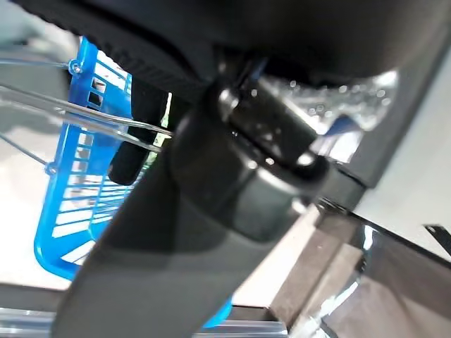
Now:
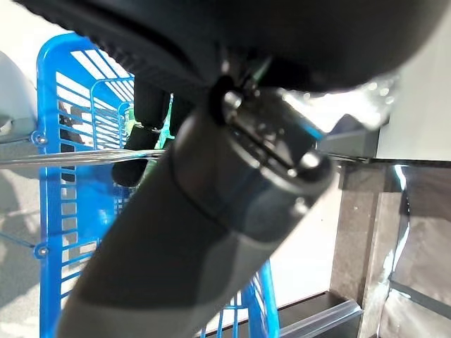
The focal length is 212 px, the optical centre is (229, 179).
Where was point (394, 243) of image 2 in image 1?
[338, 290]
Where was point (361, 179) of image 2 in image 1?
[335, 225]
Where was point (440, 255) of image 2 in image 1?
[371, 317]
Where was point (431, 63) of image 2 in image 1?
[431, 154]
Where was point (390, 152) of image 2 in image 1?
[366, 212]
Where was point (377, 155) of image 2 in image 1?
[354, 211]
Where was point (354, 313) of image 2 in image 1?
[279, 334]
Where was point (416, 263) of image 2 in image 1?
[349, 315]
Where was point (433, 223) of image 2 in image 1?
[378, 288]
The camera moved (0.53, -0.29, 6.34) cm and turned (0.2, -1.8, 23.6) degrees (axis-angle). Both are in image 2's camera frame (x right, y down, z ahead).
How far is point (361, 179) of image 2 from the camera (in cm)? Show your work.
Match in image 1: (335, 225)
Lens distortion: small
Without the rotation = (335, 225) rotated by (-0.2, 1.8, -23.6) degrees = (353, 178)
Parallax in x = 353 - 361 = -8 px, too small to triangulate
Estimated depth ~ 81.6 cm
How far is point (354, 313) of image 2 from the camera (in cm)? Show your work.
Match in image 1: (279, 334)
Lens distortion: small
Without the rotation = (279, 334) rotated by (-0.2, 1.8, -23.6) degrees = (345, 302)
Parallax in y = 302 - 313 = -11 px
Pixels from centre = 302 - 179 = 123 px
Depth = (focal length * move down - pixels from centre * move ahead) / parallax = (212 * (-0.29) - 123 * 6.34) / (-11) = (-61.48 - 779.82) / (-11) = -841.3 / (-11) = 76.5 cm
